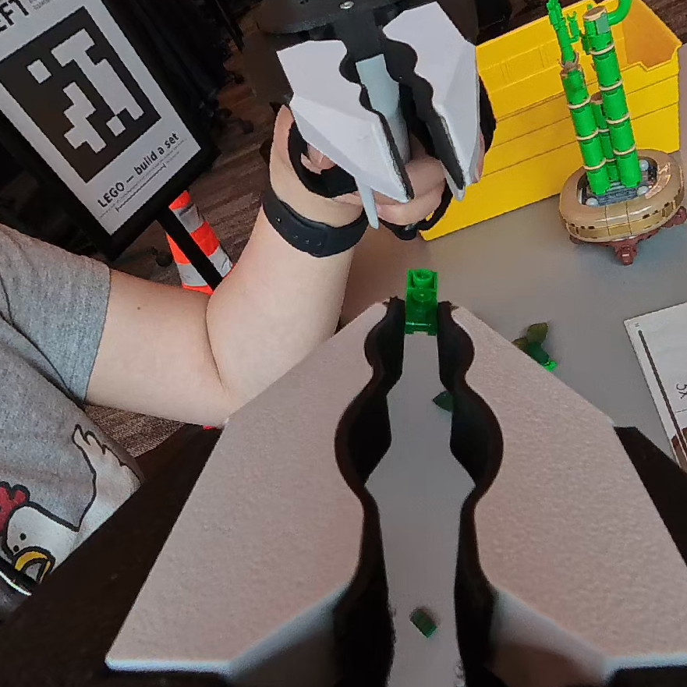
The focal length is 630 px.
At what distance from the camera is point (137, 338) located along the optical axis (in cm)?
48.3

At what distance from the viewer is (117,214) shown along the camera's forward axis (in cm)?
88.5

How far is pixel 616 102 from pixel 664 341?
17.6 centimetres

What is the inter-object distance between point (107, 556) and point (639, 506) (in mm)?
66

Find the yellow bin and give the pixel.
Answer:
[532,98]

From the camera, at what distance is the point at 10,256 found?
0.459m

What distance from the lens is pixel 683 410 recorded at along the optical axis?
0.371 metres

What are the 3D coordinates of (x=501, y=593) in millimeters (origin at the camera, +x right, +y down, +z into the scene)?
(18, 28, 68)

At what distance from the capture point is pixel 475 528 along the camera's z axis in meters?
0.077

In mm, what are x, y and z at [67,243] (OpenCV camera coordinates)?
(-979, -361, 2482)

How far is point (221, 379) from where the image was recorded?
19.26 inches

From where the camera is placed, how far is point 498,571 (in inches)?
2.78

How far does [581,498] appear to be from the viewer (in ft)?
0.258

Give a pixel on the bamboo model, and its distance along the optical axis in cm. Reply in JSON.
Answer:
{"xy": [605, 115], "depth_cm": 44.5}
